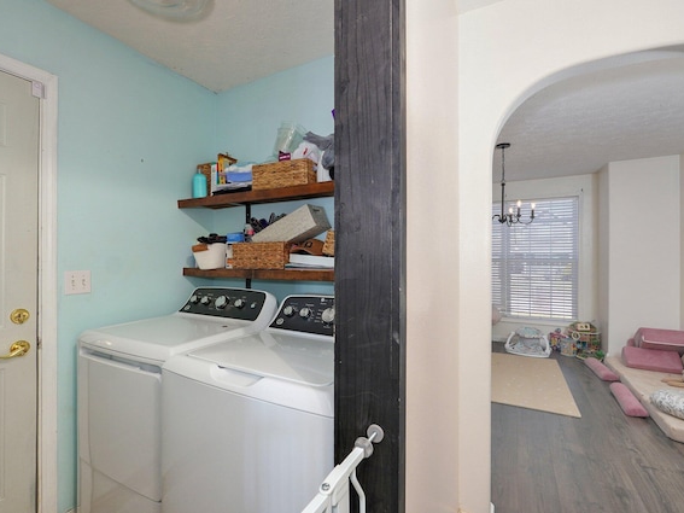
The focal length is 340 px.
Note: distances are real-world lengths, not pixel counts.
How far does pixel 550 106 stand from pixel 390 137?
2750 mm

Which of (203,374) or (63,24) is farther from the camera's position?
(63,24)

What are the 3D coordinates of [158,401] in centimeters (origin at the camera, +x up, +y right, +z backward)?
(-54, -69, -127)

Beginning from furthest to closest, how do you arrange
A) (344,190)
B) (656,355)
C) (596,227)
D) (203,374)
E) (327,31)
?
(596,227)
(656,355)
(327,31)
(203,374)
(344,190)

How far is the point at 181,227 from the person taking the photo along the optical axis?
2.21m

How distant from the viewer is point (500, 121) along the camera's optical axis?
55.6 inches

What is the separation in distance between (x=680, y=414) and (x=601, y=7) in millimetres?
2839

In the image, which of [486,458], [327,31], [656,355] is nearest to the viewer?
[486,458]

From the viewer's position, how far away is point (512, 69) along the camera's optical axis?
4.61 feet

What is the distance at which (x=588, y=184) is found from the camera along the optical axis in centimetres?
486

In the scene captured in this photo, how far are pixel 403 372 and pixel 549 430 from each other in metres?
2.59

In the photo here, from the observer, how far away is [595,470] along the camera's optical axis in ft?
7.03

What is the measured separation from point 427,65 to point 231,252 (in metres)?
1.54

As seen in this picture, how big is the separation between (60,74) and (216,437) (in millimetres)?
1812

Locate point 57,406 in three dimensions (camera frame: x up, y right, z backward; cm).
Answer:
(-71, -135, -160)

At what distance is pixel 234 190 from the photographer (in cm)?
203

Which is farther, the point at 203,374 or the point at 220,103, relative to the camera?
the point at 220,103

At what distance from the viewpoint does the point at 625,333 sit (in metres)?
4.18

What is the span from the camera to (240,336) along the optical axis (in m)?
1.61

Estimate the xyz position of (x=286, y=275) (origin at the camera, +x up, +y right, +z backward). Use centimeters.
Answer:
(-10, -29, -178)

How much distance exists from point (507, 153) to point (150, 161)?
3.56m

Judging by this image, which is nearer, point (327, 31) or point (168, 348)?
point (168, 348)

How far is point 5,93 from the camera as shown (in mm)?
1433
